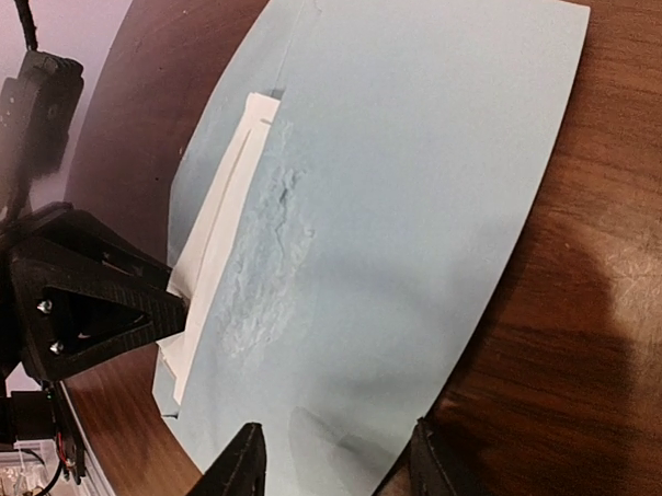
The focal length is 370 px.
What's the distance to the spot at (45, 137) from the camera position? Use centimetres. Number only.

11.9

camera to the spot at (317, 320) distance pls
Use centimetres. Number only.

12.0

Determine the distance from the spot at (317, 320) to the spot at (241, 137). Use centimetres. Number only.

9.1

i need the depth for the spot at (404, 318)
Use centimetres. Number only.

10.2

How far does the camera sit from the spot at (617, 147)? Use centimetres. Number only.

7.1

The spot at (484, 58) to the spot at (45, 137), how far? Use centimetres. Number only.

16.8

